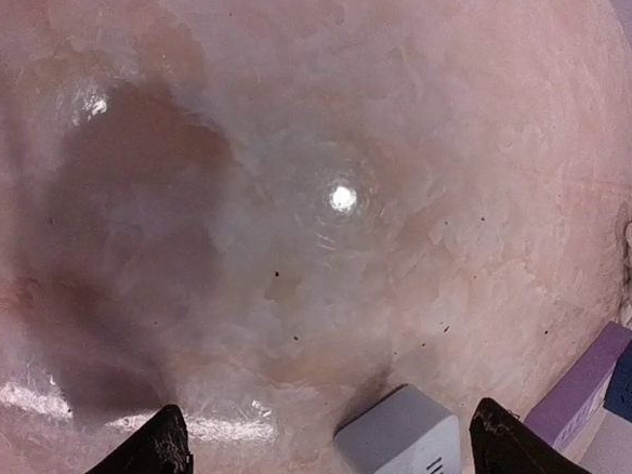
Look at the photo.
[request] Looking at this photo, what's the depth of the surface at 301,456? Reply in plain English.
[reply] The depth of the surface at 301,456 is 129 millimeters.
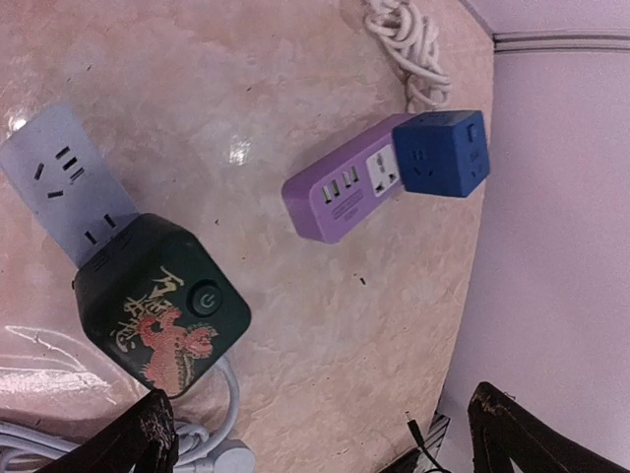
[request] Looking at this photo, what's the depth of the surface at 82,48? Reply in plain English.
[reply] The depth of the surface at 82,48 is 141 millimeters.
